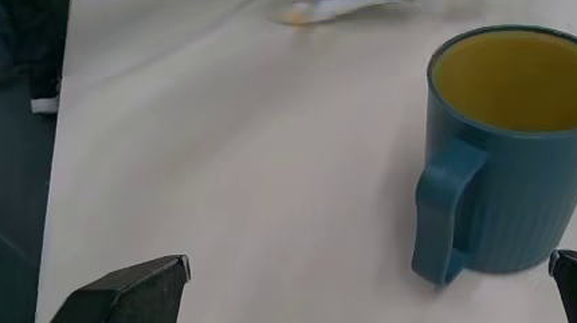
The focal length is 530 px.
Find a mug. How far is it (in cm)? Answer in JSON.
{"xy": [498, 203], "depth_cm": 21.7}
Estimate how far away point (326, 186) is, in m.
0.303
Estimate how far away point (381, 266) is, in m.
0.268
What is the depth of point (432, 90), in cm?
21.1
